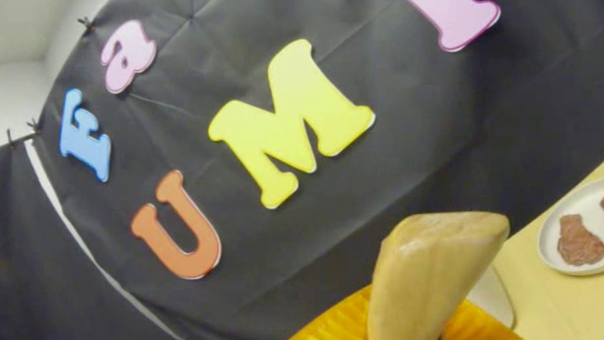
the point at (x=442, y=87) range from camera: 58.2 cm
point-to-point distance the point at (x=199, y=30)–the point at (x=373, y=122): 57.9 cm
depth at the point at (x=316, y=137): 72.5 cm
